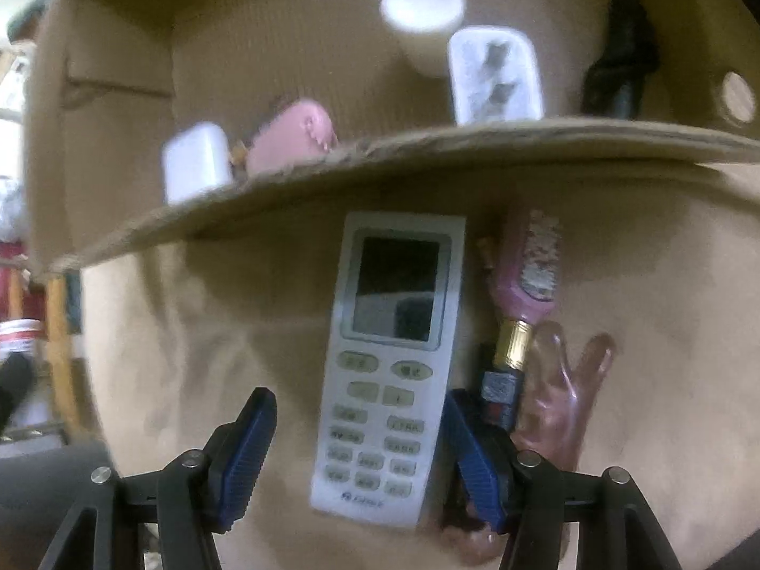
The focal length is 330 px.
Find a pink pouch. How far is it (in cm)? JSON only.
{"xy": [292, 135], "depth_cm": 11.6}
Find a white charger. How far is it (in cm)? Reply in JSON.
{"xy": [495, 77], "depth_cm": 7.3}
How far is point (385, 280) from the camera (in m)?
0.113
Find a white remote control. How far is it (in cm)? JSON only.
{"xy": [384, 363], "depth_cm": 11.3}
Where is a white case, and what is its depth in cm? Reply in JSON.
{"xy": [196, 162], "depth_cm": 13.5}
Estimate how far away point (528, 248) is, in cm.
9.8
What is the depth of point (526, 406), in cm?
10.5
